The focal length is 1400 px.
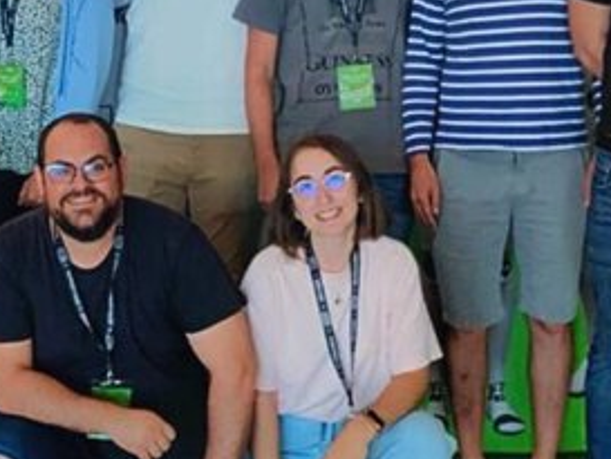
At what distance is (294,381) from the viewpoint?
299 cm

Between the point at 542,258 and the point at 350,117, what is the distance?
1.89 feet

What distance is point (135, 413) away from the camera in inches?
111

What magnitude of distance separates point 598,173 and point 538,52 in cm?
38

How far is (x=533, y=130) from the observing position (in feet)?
11.2

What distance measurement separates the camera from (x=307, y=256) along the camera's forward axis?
301 cm

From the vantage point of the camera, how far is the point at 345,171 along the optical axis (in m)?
2.96

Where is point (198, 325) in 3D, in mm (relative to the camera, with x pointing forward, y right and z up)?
(2848, -217, -195)

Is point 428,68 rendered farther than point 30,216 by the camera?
Yes

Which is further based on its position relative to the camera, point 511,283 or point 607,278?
point 511,283

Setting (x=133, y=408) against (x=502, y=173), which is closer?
(x=133, y=408)

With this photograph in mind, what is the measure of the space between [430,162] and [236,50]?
585mm

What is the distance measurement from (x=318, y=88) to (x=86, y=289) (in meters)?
0.95

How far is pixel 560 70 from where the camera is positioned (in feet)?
11.2

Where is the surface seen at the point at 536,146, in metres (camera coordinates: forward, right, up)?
(3.41, 0.54, 0.20)

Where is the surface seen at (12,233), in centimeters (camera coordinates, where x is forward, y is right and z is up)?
(289, -61, -1)

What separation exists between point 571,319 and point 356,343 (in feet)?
2.46

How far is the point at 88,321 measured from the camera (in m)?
2.87

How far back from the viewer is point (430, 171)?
3476mm

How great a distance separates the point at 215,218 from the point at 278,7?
1.86ft

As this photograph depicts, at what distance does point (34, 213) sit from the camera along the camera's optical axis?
2924mm
